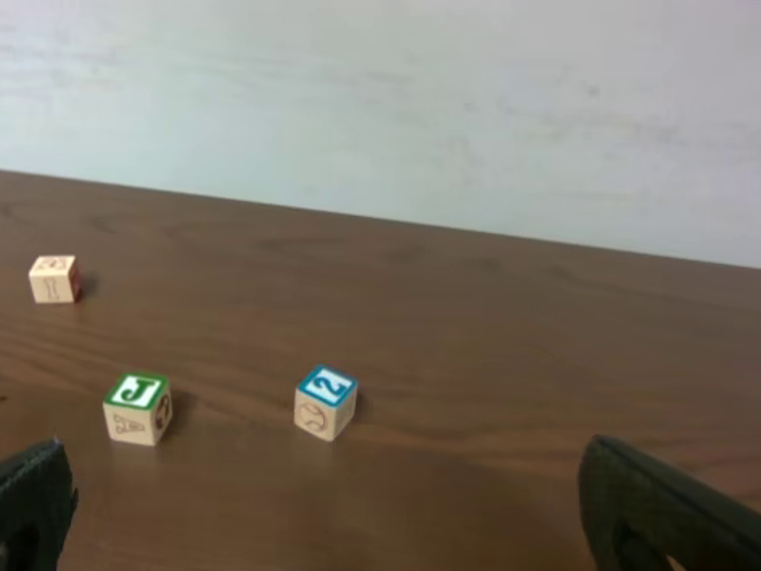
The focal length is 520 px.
Question: Which way must you shift to be aligned with the pale block at (137, 402): left or right? Tell me briefly.
Answer: Left, that's it.

Question: The pale block at (137, 402) — how far ahead of the fingertips along the approach axis? Tell me briefly.
Answer: About 7.0in.

